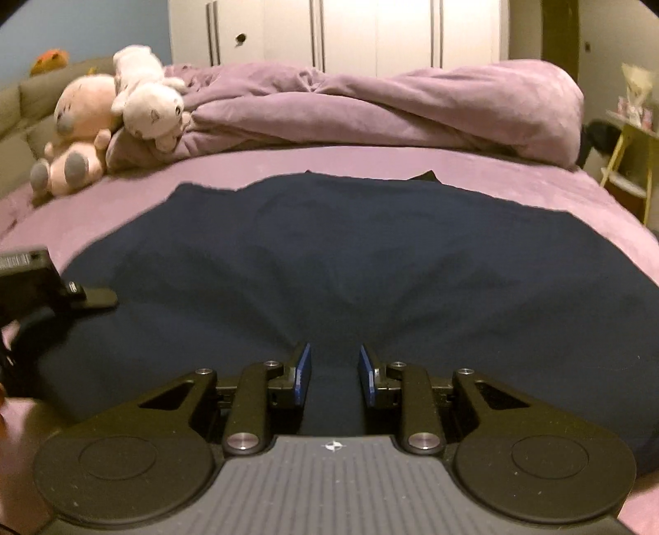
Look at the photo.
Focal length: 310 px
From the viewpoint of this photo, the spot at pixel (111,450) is 43 millimeters away.
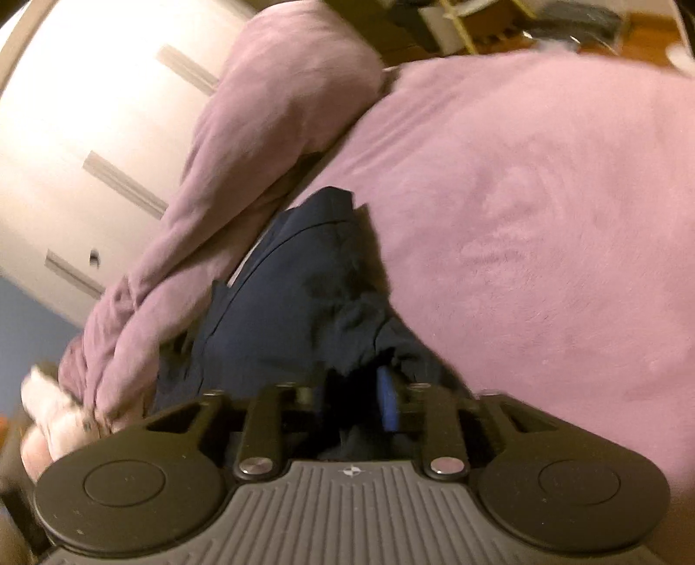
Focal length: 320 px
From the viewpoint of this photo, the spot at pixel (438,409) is 81 millimeters away.
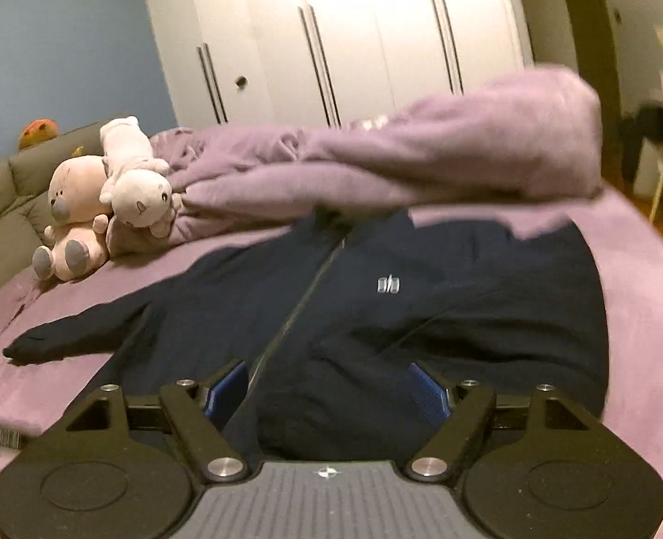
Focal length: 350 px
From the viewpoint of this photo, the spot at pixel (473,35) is 1497 millimeters away.
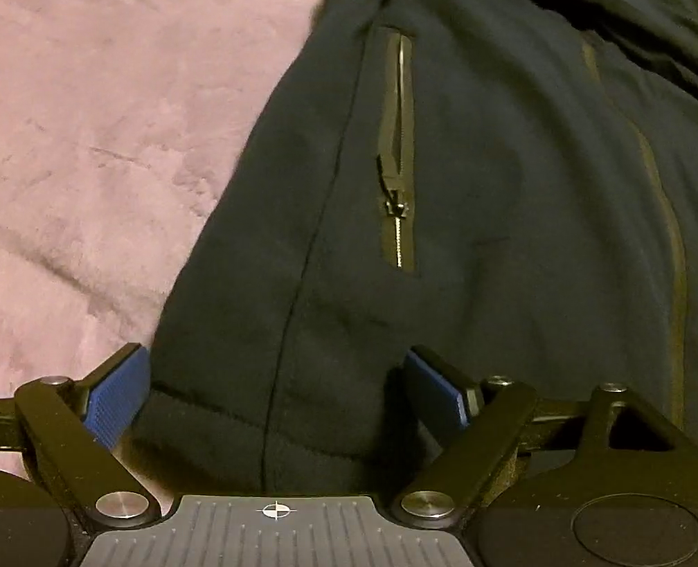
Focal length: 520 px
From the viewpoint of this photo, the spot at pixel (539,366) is 188 millimeters away.
